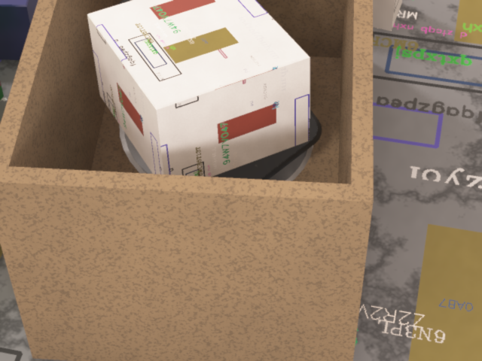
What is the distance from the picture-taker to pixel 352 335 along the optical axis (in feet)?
2.130

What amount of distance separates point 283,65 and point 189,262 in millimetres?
120

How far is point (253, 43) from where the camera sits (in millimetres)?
616

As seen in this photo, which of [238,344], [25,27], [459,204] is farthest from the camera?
[25,27]

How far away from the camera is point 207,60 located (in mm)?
605

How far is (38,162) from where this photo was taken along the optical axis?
0.639 m

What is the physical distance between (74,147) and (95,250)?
0.485ft

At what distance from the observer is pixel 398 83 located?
2.811 ft

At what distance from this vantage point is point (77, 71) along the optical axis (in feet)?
2.400

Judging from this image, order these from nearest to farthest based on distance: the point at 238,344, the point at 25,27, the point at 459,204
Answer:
the point at 238,344, the point at 459,204, the point at 25,27

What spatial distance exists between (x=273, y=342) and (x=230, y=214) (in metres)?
0.121

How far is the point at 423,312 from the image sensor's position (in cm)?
71.6

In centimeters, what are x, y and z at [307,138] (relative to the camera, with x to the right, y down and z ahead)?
(3.9, -2.5, 64.4)

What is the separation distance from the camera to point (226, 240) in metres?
0.590

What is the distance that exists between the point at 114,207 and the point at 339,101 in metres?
0.309

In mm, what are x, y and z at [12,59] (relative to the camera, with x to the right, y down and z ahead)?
(-181, -96, 877)

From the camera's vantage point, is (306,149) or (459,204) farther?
(459,204)

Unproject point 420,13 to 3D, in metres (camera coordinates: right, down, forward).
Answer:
(0.148, -0.138, 0.912)

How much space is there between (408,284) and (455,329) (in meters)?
0.044

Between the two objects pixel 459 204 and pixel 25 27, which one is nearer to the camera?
pixel 459 204

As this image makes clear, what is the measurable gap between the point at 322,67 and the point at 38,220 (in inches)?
13.53

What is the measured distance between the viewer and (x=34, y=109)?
622 mm

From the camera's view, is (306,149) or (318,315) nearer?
(318,315)
